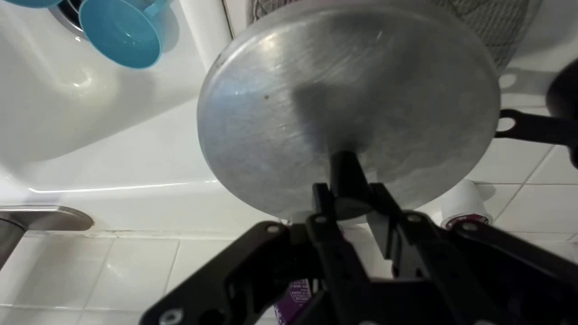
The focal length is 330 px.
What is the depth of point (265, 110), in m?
0.154
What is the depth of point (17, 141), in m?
0.467
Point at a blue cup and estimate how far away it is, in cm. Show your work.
Position in the image: (121, 23)
Edges: (85, 34), (164, 34)
Size in pixels = 164 - 85 = 79 px
True size ≈ 9.9 cm
Distance from the camera = focal length × true size / size in pixels = 330 × 9.9 / 79 = 41.4 cm
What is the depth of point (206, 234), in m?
0.509
